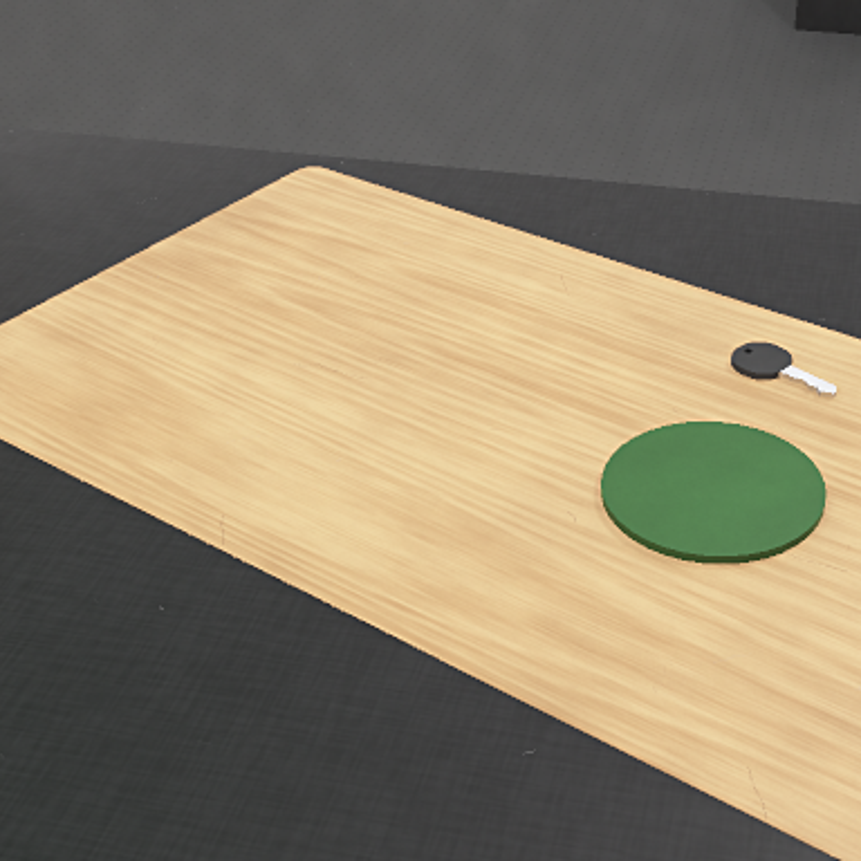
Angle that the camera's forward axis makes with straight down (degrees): 55
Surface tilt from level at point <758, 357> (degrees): 1
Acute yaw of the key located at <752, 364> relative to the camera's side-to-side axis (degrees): 48
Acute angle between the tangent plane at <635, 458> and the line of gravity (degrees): 90
